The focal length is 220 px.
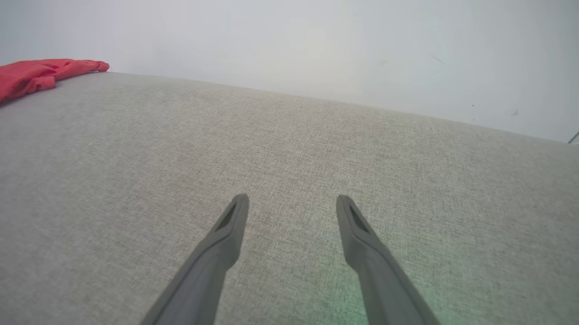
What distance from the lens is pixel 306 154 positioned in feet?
0.593

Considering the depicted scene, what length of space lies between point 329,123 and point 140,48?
1.726 ft

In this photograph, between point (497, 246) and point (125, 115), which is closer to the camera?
point (497, 246)

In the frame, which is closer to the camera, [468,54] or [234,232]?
[234,232]

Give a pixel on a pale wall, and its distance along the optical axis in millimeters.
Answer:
(317, 44), 380 millimeters

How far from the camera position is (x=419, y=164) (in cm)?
17.3

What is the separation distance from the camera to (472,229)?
12.9 cm

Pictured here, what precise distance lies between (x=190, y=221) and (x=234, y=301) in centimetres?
5.5

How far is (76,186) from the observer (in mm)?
163

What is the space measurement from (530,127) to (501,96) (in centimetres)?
7.6

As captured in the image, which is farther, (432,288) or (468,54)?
(468,54)

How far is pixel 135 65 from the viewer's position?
0.549 meters

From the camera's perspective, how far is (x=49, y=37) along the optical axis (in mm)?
598

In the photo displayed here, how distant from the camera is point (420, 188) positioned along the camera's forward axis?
0.504 ft

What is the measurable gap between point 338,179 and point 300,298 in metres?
0.081

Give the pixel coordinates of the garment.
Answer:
(36,74)

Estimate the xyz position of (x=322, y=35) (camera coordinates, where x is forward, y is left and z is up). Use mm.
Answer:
(367, -54, 208)

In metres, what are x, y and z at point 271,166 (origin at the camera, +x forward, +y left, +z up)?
(0.170, 0.013, -0.004)

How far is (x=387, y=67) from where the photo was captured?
1.201 feet
